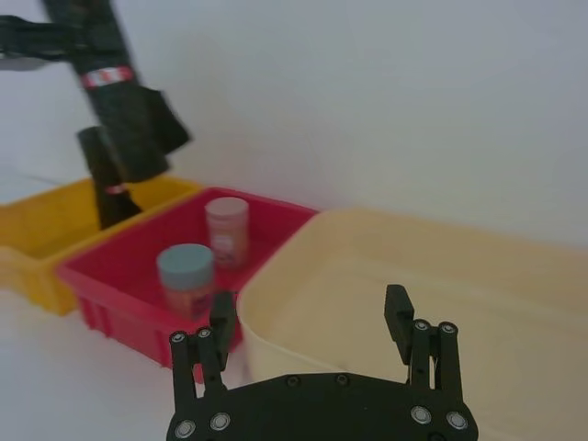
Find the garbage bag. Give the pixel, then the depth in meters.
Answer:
(124,105), 0.279 meters

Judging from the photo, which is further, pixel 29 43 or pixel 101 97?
pixel 101 97

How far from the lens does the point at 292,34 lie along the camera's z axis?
15.90 inches

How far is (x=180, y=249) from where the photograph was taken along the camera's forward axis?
1.113 ft

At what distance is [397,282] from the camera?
44.1cm

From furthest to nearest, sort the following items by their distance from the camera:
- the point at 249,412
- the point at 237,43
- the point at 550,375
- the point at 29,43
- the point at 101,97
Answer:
the point at 237,43, the point at 550,375, the point at 101,97, the point at 29,43, the point at 249,412

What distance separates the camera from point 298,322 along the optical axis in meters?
0.38

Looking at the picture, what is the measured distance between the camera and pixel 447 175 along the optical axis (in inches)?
15.79

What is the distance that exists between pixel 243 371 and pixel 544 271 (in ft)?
1.08

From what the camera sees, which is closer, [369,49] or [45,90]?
[369,49]

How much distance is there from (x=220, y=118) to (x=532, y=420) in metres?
0.47

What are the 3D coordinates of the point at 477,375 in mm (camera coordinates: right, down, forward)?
(166, 142, 327)

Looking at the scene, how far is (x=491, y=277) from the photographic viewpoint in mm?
410

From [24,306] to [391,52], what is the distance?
47.5 cm

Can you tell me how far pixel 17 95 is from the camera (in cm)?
64.1

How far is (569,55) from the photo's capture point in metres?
0.31

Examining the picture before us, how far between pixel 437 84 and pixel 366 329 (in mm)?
263

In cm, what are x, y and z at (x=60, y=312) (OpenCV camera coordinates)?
(-24.6, 9.7, 37.4)
